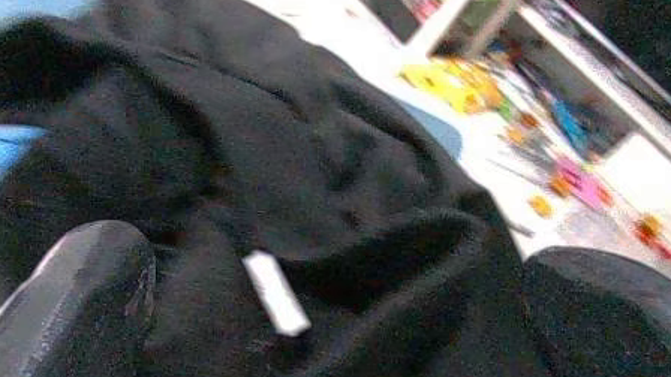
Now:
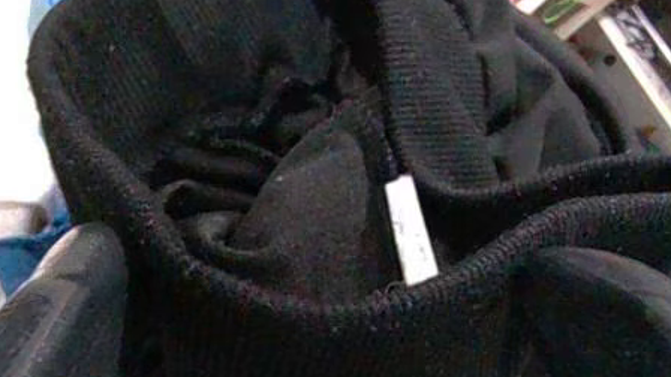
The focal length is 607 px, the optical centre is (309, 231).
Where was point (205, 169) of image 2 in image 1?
hidden
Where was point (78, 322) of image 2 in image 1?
on the gripper
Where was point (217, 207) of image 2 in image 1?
hidden
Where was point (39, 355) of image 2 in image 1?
on the gripper
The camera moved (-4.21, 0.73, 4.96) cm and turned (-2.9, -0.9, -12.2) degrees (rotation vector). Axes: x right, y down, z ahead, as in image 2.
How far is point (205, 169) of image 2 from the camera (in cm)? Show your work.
In image 1: hidden, so can't triangulate
Depth: about 12.9 cm
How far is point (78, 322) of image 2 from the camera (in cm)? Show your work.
In image 1: it moves with the camera, so can't triangulate
Depth: about 7.2 cm
